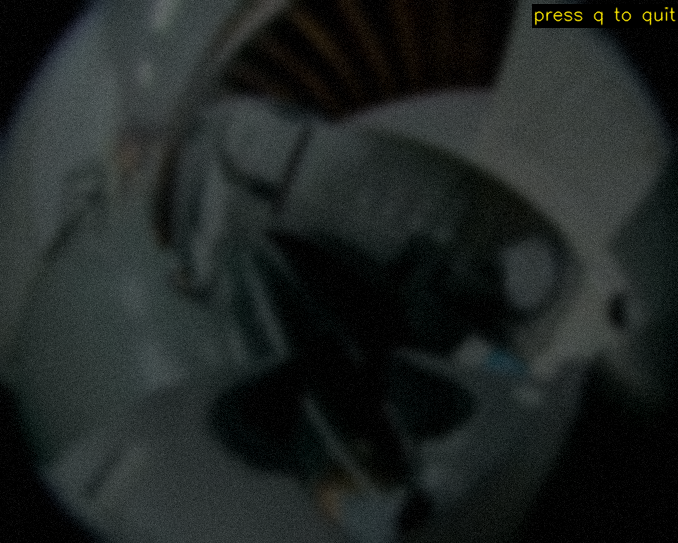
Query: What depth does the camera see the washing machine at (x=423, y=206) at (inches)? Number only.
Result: 4.8
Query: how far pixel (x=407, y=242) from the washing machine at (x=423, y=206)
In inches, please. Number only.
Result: 1.3
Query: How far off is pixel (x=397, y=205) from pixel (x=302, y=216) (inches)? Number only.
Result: 4.2
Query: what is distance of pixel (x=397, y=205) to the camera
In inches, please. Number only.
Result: 5.2
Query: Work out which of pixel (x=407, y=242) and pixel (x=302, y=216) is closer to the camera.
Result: pixel (x=407, y=242)
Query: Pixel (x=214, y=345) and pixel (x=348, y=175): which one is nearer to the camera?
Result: pixel (x=348, y=175)
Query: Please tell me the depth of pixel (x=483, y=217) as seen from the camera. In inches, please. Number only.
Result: 4.1
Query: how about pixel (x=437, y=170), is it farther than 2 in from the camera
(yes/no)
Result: Yes.
